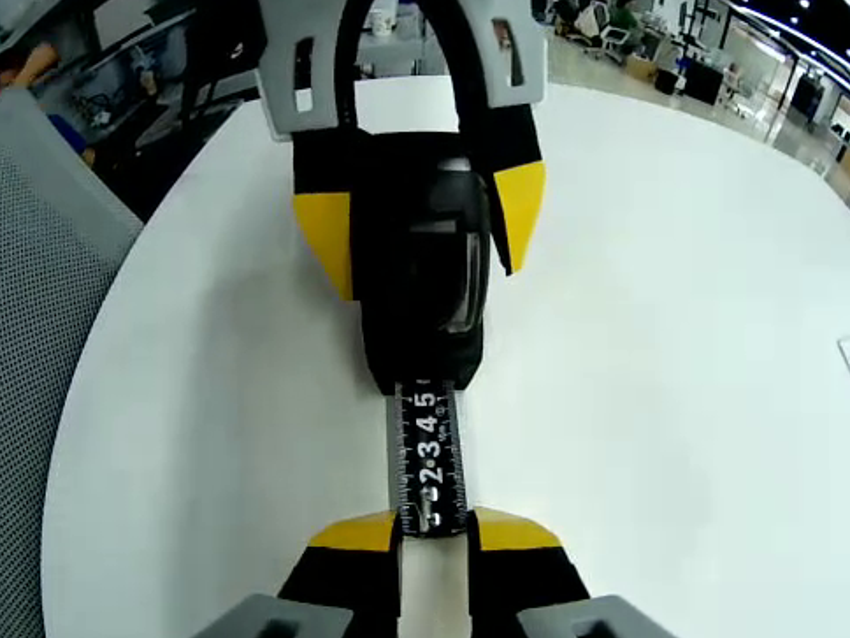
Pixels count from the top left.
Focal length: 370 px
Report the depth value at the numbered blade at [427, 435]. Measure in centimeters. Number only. 13.5
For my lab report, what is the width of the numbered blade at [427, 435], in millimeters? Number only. 24
